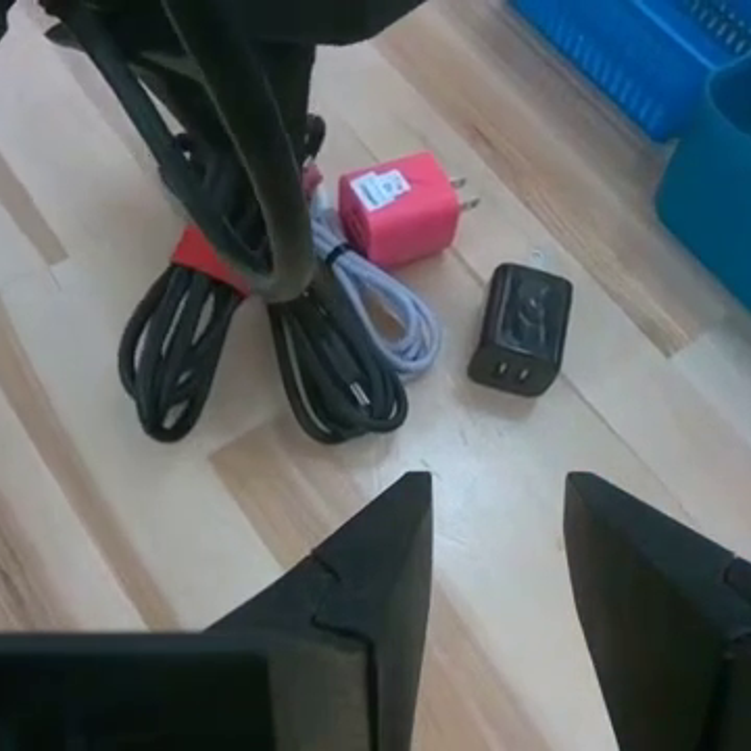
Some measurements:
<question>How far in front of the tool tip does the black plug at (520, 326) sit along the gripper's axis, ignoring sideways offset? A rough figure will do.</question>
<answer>~14 cm</answer>
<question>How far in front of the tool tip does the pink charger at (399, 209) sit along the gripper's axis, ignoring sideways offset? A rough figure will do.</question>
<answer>~17 cm</answer>
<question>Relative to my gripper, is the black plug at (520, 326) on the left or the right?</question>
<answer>right</answer>
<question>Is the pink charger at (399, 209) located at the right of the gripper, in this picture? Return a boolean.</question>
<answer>false</answer>
